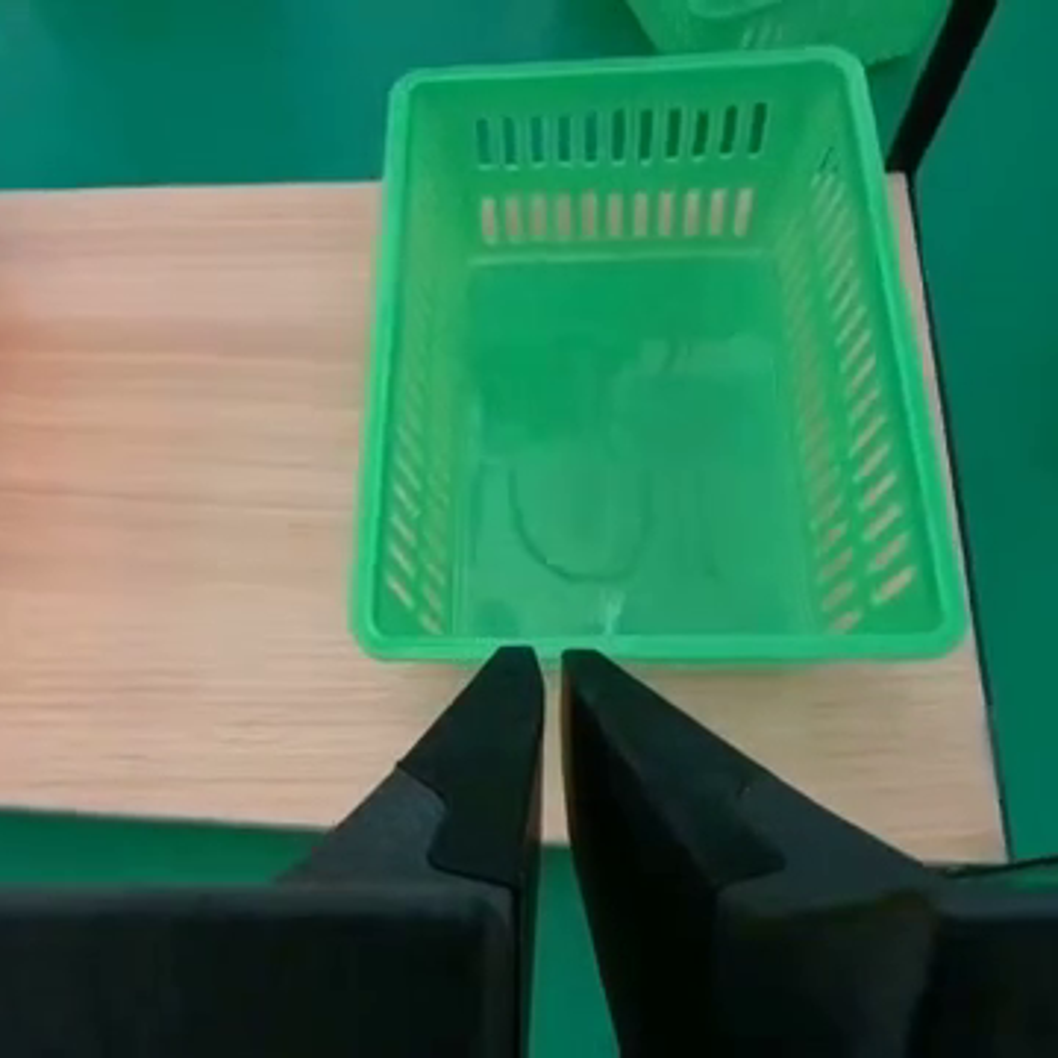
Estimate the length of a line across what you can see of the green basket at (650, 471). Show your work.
Actual size ~ 11.2 cm
Edge pixels: (374, 355), (918, 355)
Apparent size = 918 - 374 = 544 px
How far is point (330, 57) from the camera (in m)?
0.382
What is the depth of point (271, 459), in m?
0.264
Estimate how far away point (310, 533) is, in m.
0.254
